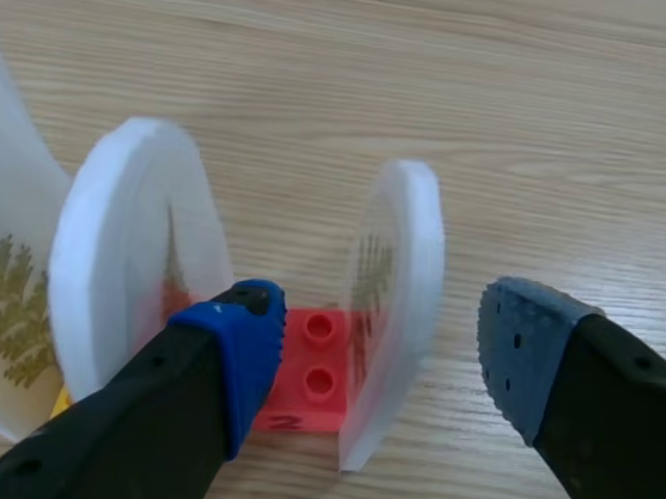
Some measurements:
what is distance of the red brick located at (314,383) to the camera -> 14.3 centimeters
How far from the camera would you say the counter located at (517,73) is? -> 25.8 centimeters
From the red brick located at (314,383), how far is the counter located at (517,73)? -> 18.7 centimeters
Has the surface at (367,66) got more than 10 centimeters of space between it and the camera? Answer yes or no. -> Yes
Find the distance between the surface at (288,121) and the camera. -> 22.5 centimeters
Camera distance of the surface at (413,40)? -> 26.2 centimeters
